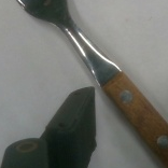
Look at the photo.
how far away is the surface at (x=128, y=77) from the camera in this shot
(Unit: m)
0.109 m
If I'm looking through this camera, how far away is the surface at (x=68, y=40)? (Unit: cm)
12.7 cm
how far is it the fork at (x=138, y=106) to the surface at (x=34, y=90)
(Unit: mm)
56 mm
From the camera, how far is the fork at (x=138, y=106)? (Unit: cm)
10.5 cm
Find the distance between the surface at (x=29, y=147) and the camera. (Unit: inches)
2.7 in
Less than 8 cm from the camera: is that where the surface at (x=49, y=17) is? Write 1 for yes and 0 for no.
0
